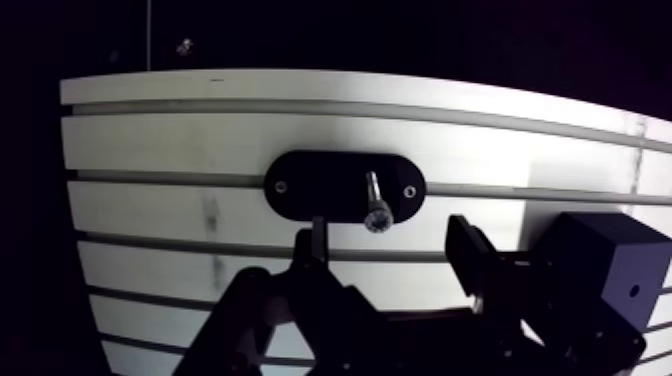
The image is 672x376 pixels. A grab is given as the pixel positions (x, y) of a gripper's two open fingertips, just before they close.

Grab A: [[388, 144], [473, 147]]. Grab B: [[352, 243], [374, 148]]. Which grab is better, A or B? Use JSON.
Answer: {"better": "B", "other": "slips"}

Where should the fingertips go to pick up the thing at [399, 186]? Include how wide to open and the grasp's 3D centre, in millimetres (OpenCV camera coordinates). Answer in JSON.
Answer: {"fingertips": [[352, 246], [361, 145]], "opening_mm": 62, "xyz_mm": [21, 3, 228]}

